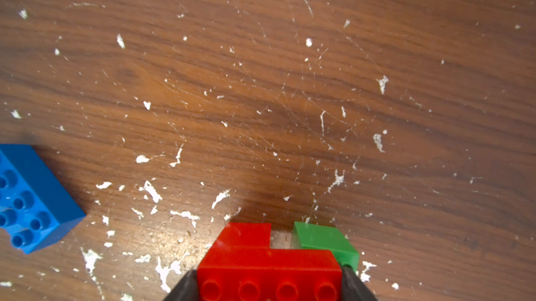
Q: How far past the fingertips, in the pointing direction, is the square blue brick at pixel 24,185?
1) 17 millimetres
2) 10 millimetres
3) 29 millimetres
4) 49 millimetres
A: 4
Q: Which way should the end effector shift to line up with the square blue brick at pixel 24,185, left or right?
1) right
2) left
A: 2
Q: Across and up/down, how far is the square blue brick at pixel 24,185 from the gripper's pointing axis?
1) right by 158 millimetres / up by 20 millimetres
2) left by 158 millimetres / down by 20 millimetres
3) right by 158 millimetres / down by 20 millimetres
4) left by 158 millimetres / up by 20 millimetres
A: 4
